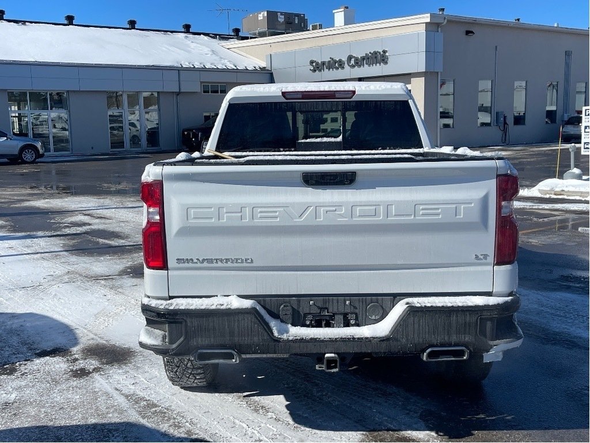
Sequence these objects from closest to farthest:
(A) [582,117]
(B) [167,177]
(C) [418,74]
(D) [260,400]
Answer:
(B) [167,177] → (D) [260,400] → (A) [582,117] → (C) [418,74]

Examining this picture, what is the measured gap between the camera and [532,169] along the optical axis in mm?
21844

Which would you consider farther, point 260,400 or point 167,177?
point 260,400

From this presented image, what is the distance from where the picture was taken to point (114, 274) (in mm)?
8133

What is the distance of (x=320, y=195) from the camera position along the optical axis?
3.69 meters

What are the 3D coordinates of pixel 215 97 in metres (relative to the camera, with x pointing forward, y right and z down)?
(37.44, -4.55, -7.10)

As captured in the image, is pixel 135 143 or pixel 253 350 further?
pixel 135 143

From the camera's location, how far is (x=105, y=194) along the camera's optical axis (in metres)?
16.4

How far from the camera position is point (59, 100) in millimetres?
33000

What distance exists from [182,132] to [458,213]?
3189cm

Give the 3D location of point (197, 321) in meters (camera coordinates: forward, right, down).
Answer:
(3.73, -0.56, 0.57)

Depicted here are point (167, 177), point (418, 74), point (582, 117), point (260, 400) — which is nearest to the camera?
point (167, 177)

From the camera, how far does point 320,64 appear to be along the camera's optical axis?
35.2m

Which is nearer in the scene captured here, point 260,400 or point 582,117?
point 260,400

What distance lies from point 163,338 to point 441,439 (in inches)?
69.0

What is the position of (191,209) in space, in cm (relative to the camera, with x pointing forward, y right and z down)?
(370, -59, -7)

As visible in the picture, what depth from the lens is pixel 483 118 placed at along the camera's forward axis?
3534 centimetres

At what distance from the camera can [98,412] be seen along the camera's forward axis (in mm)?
4355

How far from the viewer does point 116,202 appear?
14.9 meters

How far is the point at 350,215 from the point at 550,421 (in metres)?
1.88

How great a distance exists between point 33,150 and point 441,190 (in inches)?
1070

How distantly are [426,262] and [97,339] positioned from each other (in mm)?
3357

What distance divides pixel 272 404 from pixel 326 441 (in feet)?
2.09
